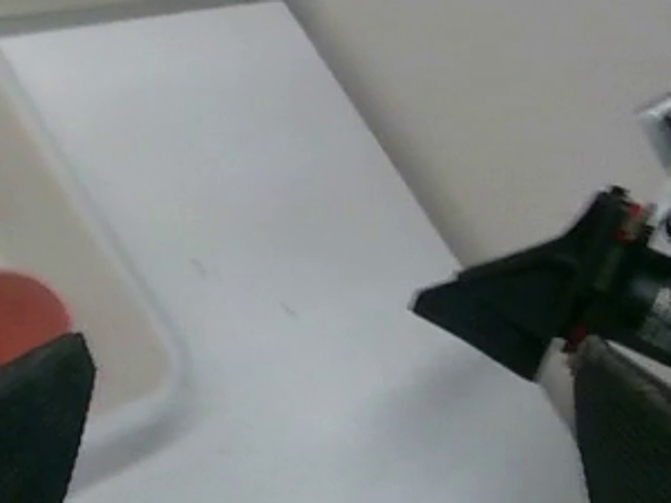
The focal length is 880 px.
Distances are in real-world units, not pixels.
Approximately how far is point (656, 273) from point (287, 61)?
0.67 m

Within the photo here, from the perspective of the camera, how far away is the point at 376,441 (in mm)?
822

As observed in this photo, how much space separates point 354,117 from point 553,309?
627mm

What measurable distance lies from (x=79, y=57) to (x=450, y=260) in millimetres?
450

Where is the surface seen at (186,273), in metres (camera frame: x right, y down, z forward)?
(-0.137, 0.021, 0.819)

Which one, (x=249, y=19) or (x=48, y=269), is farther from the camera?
(x=249, y=19)

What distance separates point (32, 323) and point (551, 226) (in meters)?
0.54

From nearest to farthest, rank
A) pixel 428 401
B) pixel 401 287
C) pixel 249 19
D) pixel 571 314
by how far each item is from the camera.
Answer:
pixel 571 314, pixel 428 401, pixel 401 287, pixel 249 19

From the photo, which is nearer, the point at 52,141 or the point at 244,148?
the point at 52,141

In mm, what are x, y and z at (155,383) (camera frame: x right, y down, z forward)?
(-126, 92, 620)

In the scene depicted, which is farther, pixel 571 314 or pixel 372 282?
pixel 372 282

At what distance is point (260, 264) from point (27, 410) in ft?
2.43

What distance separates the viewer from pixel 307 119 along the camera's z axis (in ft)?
3.27

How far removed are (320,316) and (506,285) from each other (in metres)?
0.43

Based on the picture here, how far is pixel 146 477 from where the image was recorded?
0.70 meters

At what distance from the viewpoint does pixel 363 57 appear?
1042 mm

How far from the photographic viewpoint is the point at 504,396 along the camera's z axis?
3.032 ft

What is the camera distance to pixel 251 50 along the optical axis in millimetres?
1012

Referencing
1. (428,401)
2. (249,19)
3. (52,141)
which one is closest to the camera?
(52,141)

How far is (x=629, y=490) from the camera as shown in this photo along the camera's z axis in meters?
0.11

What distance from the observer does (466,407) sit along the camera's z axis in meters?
0.89

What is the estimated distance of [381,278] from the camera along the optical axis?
0.93 metres

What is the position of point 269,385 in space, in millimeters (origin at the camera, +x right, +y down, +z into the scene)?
(-59, 121, 800)
